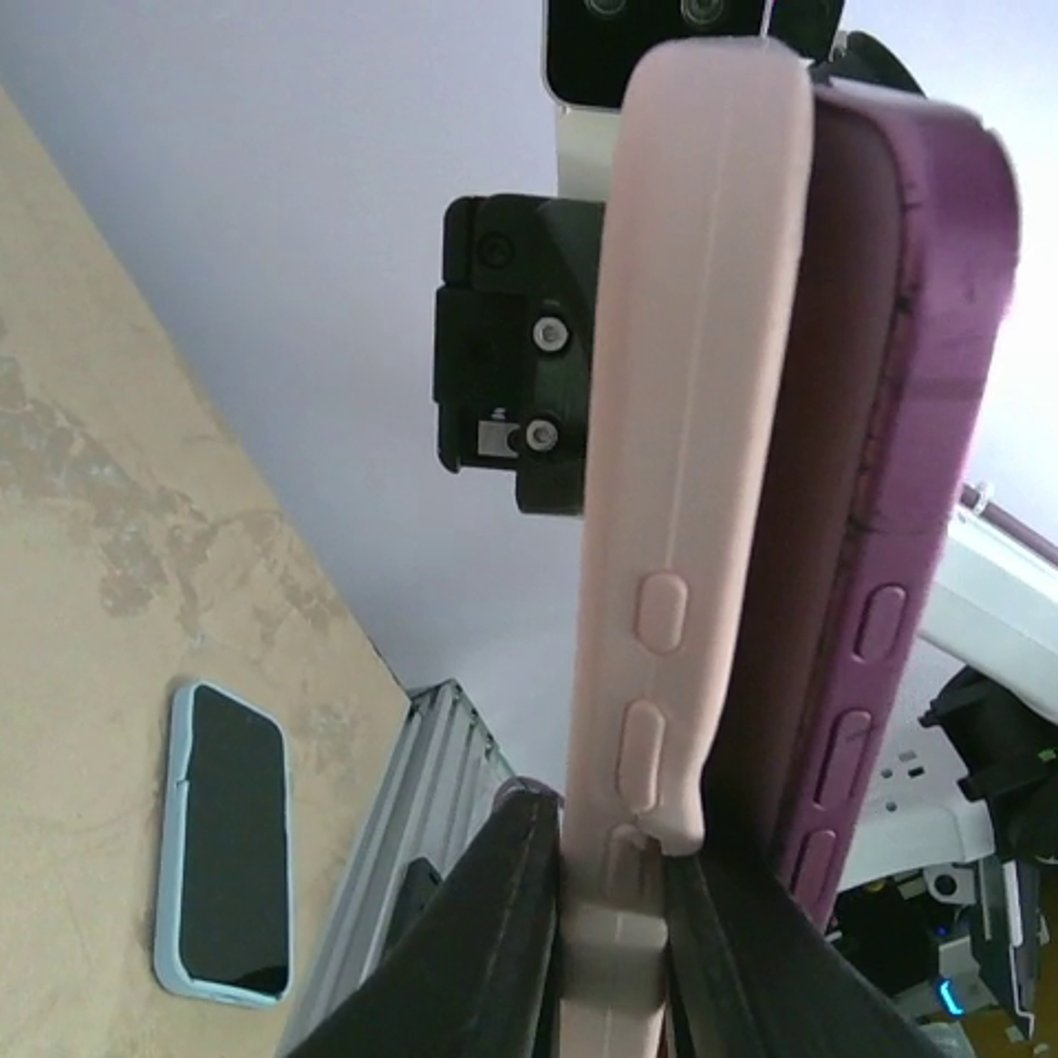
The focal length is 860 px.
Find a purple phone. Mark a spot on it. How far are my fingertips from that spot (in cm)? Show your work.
Where the fingertips would meet: at (609, 836), depth ~ 9.5 cm
Purple phone: at (911, 208), depth ~ 5.2 cm
Forward = object depth - fingertip depth = 5.2 - 9.5 = -4.3 cm
Right of the fingertips ~ 1.8 cm
Down from the fingertips ~ -5.4 cm
Distance = sqrt(forward**2 + right**2 + down**2) = sqrt((-4.3)**2 + 1.8**2 + (-5.4)**2) = 7.1 cm
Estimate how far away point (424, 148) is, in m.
0.628
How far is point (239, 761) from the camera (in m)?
0.440
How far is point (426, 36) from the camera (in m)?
0.605
